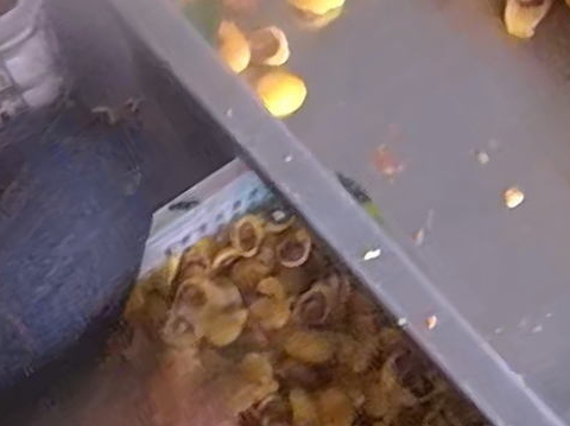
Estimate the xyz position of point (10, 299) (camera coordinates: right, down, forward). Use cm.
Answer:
(-14.7, 4.7, 39.4)

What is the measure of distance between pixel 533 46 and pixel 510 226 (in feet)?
0.390

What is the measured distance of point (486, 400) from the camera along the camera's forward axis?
382 mm

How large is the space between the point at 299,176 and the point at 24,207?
5.79 inches

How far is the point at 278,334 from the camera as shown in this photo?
2.107 feet

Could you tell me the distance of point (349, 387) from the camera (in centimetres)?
64.1

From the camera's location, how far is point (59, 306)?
1.351ft

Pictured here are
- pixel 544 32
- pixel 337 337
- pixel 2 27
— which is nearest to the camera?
pixel 544 32

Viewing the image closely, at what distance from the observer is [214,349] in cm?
61.1

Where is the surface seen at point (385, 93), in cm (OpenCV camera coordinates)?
(5.9, -7.2, 47.2)

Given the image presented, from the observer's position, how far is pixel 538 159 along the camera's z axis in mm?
467

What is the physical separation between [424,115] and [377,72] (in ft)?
0.126

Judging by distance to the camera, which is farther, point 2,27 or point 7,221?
point 2,27

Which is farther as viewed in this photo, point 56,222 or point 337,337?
point 337,337

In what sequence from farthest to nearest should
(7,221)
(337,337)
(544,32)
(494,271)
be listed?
(337,337)
(544,32)
(494,271)
(7,221)

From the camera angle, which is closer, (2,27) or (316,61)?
(316,61)

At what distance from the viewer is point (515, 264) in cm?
44.9

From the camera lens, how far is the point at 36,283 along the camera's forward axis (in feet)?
1.308

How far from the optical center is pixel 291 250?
67.4cm

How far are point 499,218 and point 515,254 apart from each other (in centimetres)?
2.2

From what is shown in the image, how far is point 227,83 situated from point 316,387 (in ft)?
1.038

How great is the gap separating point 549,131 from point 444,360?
0.171 metres

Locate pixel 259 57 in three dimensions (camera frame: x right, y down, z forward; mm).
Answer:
(-16, -91, 453)
